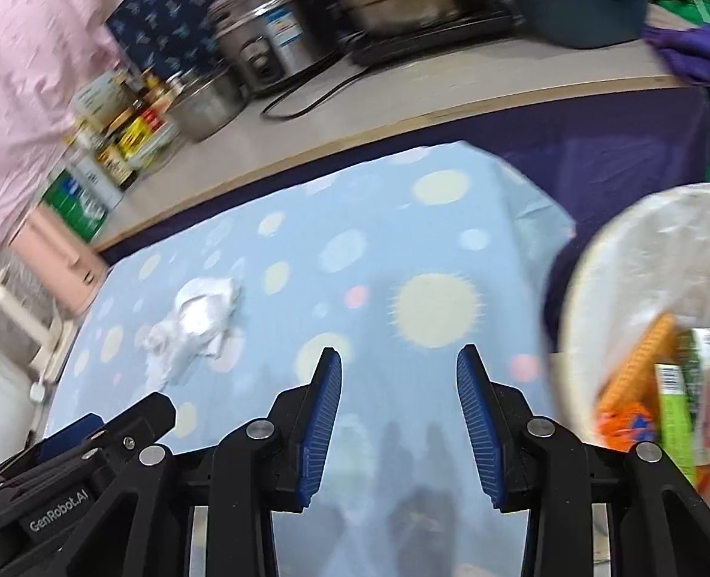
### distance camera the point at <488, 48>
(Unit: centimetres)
Roughly 43.8 centimeters.

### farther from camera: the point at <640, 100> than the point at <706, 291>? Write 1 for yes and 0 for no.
1

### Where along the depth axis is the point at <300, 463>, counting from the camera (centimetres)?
Its depth is about 7.4 centimeters.

